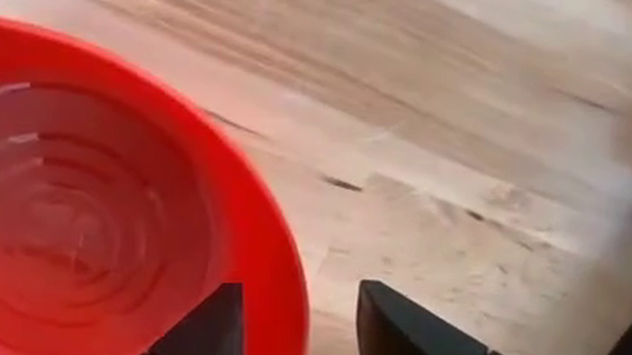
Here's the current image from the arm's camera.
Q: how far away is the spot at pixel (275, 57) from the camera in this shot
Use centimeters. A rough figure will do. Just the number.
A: 14
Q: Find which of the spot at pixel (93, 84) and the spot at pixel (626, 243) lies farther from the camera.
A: spot at pixel (626, 243)
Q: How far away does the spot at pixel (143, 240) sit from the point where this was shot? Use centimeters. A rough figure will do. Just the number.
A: 14
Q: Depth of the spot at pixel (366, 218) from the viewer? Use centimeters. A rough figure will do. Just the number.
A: 16
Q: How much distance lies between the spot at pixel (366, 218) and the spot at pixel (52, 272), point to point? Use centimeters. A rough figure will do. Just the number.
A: 9
